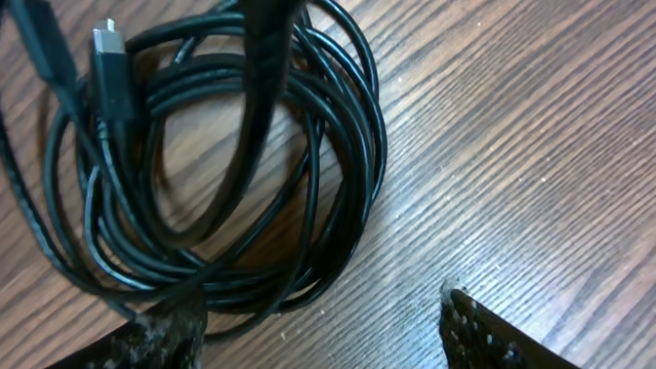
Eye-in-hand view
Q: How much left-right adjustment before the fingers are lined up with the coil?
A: Right 5 mm
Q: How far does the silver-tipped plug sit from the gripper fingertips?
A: 108 mm
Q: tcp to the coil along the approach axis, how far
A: 55 mm
